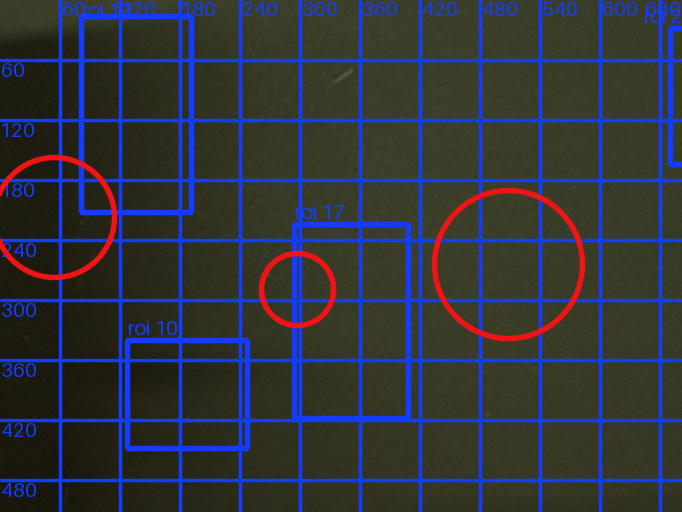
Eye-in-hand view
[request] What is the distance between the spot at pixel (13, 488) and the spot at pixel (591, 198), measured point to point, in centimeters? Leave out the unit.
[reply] 18.1
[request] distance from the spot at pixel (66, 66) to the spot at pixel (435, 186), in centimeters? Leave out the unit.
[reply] 11.0
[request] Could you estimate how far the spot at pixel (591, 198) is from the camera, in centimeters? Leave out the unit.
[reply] 24.9
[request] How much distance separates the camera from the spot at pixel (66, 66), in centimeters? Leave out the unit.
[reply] 26.7
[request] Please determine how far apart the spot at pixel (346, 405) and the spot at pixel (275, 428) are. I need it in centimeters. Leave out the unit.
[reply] 2.1
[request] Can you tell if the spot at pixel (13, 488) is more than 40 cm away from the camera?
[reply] No.
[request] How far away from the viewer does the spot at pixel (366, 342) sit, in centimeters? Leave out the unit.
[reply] 25.4
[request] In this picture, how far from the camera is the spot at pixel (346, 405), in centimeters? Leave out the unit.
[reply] 25.4
